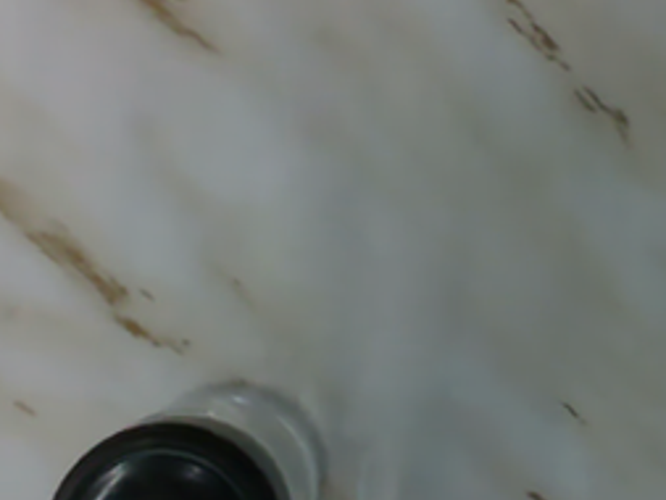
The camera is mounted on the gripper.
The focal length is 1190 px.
1. Find the real distance, not the image one, between pixel (x=222, y=393) and pixel (x=451, y=30). Tell me briefly.
Just about 0.154 m.
2. Find the real distance, not the image one, between pixel (x=201, y=330) and pixel (x=304, y=217). Tell me briefly.
Just about 0.055 m.
3. Find the real distance, not the image one, between pixel (x=656, y=156) and pixel (x=196, y=456). Tell me briefly.
Just about 0.204 m.
4. please estimate depth for pixel (x=327, y=403)
Answer in a sentence.
That's 0.430 m.
5. Report the depth value at pixel (x=196, y=456). Tell me briefly.
0.324 m or so.
6. Depth to pixel (x=201, y=330), please. Tell me briefly.
Roughly 0.434 m from the viewpoint.
